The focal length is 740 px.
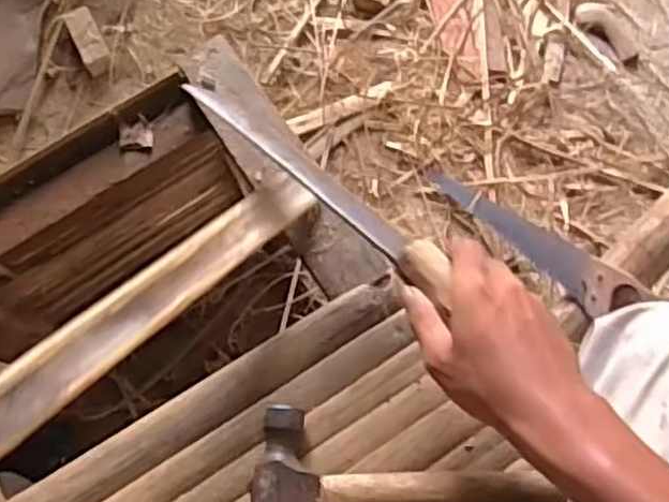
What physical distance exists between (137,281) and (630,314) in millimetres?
389

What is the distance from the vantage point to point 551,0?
49.05 inches

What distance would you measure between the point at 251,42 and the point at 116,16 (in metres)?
0.24

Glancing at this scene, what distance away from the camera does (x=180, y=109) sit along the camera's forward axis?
0.71m

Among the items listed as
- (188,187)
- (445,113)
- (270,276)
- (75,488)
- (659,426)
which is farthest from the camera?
(445,113)

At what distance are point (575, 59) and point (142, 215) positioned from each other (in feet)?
2.49

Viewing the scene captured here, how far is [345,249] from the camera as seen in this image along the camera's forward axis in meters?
0.63

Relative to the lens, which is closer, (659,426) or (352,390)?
(659,426)

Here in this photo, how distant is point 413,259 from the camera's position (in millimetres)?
527

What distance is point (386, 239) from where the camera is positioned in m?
0.55

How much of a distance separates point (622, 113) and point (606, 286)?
38.2cm

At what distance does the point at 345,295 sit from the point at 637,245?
0.52 m

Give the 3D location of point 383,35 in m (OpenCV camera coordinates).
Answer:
(0.083, -0.363, 1.210)

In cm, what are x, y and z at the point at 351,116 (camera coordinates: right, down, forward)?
(2.7, -21.6, 115.8)

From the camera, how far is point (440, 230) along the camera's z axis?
111.6 cm

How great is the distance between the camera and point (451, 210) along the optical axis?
3.699 feet

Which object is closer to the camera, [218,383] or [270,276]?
[218,383]

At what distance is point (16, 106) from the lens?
119.5cm

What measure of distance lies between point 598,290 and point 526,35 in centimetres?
48.4

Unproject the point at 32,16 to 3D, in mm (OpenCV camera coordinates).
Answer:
(-513, -399, 1215)

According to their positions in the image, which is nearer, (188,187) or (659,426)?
(659,426)

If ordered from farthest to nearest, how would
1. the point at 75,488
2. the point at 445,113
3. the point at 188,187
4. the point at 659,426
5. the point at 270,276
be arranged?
the point at 445,113 → the point at 270,276 → the point at 188,187 → the point at 75,488 → the point at 659,426

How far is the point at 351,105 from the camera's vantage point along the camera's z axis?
116.1 centimetres
